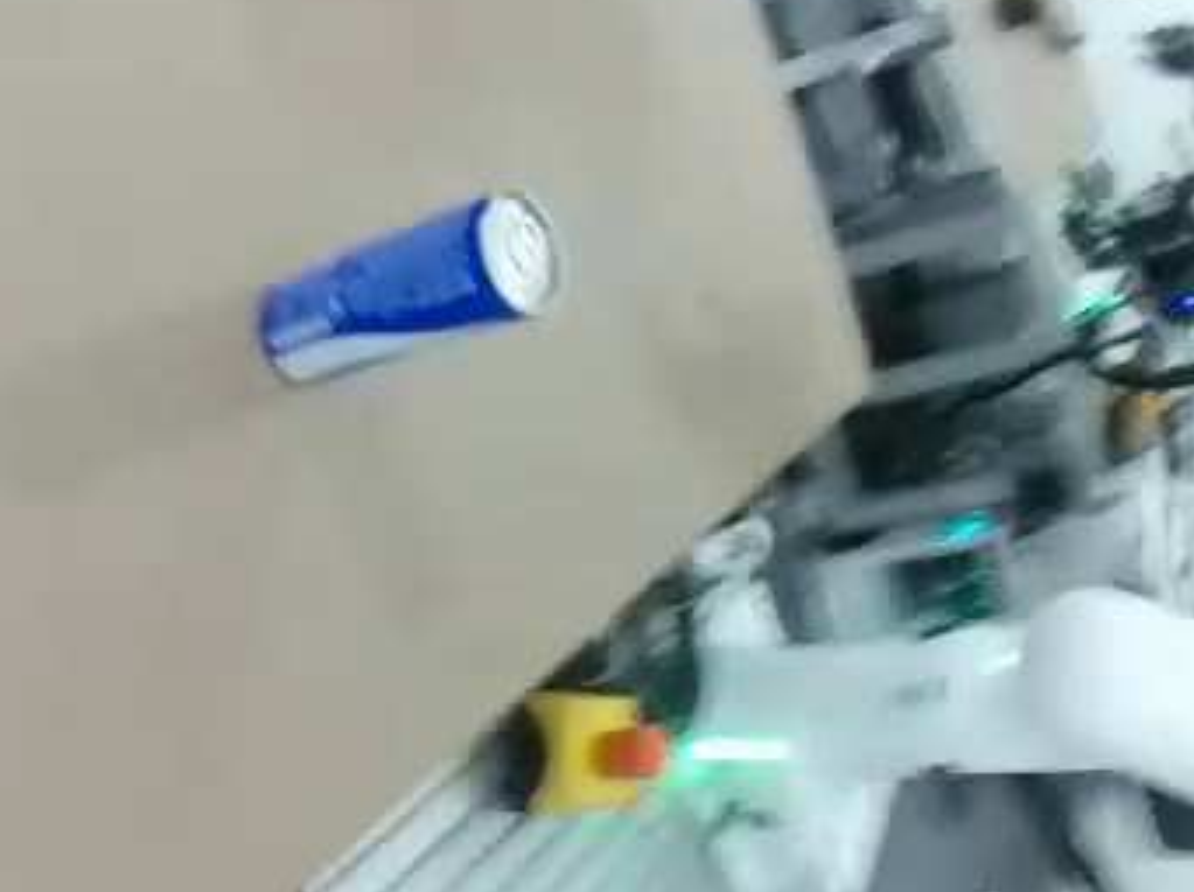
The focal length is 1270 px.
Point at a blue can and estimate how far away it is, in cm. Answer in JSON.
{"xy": [467, 267], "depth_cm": 47.3}
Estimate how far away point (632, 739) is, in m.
0.826
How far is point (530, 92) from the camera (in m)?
0.721
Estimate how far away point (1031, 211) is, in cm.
221.3
